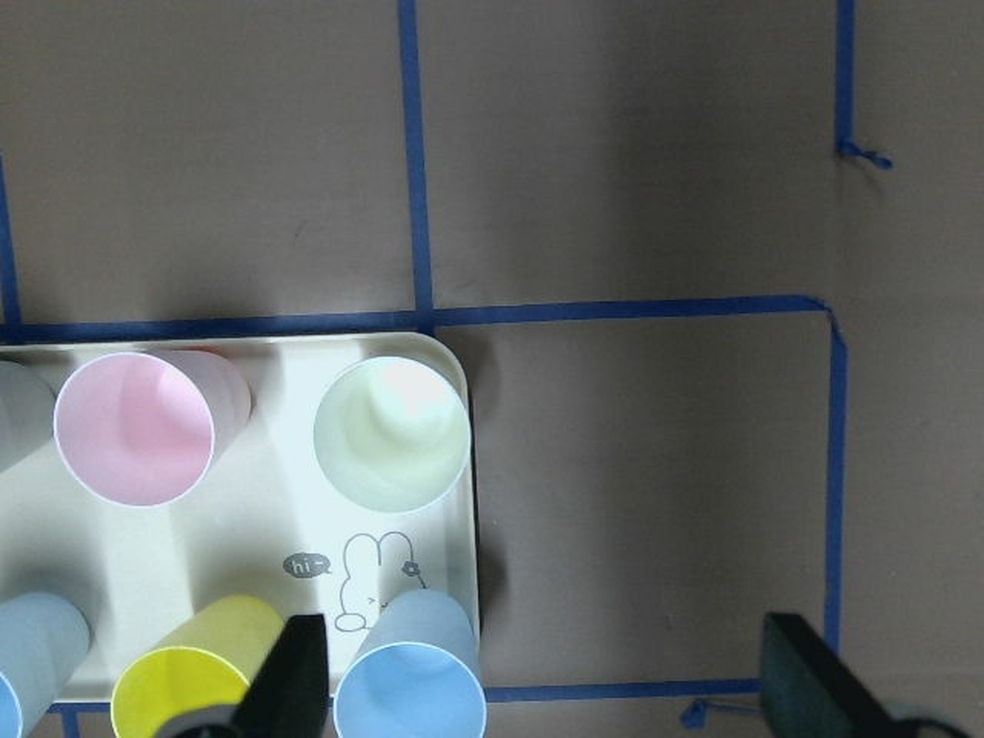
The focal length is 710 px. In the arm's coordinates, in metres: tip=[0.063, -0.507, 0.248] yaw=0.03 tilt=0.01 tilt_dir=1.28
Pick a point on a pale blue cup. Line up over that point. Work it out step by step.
Pale blue cup: at (411, 684)
Where the gripper would land: (518, 422)
Error right in the image ~ -0.068 m
Error up in the image ~ -0.155 m
Image right, in the arm's axes = (cos(yaw), sin(yaw)) = (cos(0.03), sin(0.03)) = (1.000, 0.030)
Image up, in the arm's axes = (-sin(yaw), cos(yaw)) = (-0.030, 1.000)
Move = error right * image right + error up * image up = -0.068 * (1.000, 0.030) + (-0.155) * (-0.030, 1.000) = (-0.063, -0.157) m
New position = tip + move = (0.063, -0.507) + (-0.063, -0.157) = (0.000, -0.664) m
Distance to move = sqrt((-0.063)**2 + (-0.157)**2) = 0.169 m
Already lined up (within 0.02 m)? 0.169 >= 0.02, so no
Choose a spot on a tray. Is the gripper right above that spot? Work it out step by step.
Tray: at (268, 531)
Where the gripper would land: (518, 422)
Error right in the image ~ -0.154 m
Error up in the image ~ -0.064 m
Image right, in the arm's axes = (cos(yaw), sin(yaw)) = (cos(0.03), sin(0.03)) = (1.000, 0.030)
Image up, in the arm's axes = (-sin(yaw), cos(yaw)) = (-0.030, 1.000)
Move = error right * image right + error up * image up = -0.154 * (1.000, 0.030) + (-0.064) * (-0.030, 1.000) = (-0.152, -0.069) m
New position = tip + move = (0.063, -0.507) + (-0.152, -0.069) = (-0.089, -0.576) m
Distance to move = sqrt((-0.152)**2 + (-0.069)**2) = 0.167 m
Lined up (within 0.02 m)? 0.167 >= 0.02, so no
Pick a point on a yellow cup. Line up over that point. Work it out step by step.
Yellow cup: at (151, 683)
Where the gripper would land: (518, 422)
Error right in the image ~ -0.201 m
Error up in the image ~ -0.128 m
Image right, in the arm's axes = (cos(yaw), sin(yaw)) = (cos(0.03), sin(0.03)) = (1.000, 0.030)
Image up, in the arm's axes = (-sin(yaw), cos(yaw)) = (-0.030, 1.000)
Move = error right * image right + error up * image up = -0.201 * (1.000, 0.030) + (-0.128) * (-0.030, 1.000) = (-0.197, -0.134) m
New position = tip + move = (0.063, -0.507) + (-0.197, -0.134) = (-0.134, -0.641) m
Distance to move = sqrt((-0.197)**2 + (-0.134)**2) = 0.238 m
Already lined up (within 0.02 m)? 0.238 >= 0.02, so no
